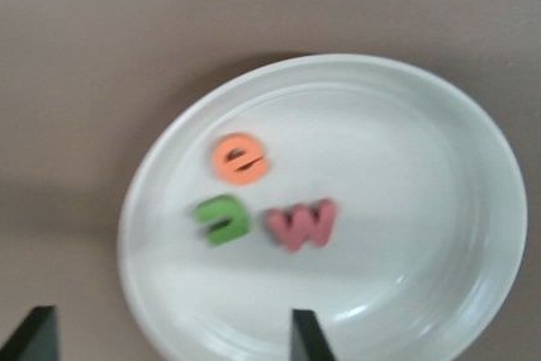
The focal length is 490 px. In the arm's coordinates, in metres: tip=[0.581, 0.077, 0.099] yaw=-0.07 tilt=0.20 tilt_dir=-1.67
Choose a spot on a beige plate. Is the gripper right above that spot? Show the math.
Beige plate: pixel (435, 338)
Spot straight below the gripper: (187, 209)
Offset right in the image ≈ 0.135 m
Offset up in the image ≈ -0.076 m
Image right, in the arm's axes = (cos(yaw), sin(yaw)) = (cos(-0.07), sin(-0.07)) = (0.998, -0.070)
Image up, in the arm's axes = (-sin(yaw), cos(yaw)) = (0.070, 0.998)
Move = offset right × image right + offset up × image up = 0.135 × (0.998, -0.070) + (-0.076) × (0.070, 0.998) = (0.129, -0.085) m
Target = tip + move = (0.581, 0.077) + (0.129, -0.085) = (0.710, -0.008) m
Distance to move = √(0.129² + (-0.085)²) = 0.154 m
Lined up (within 0.02 m)? 0.154 ≥ 0.02, so no
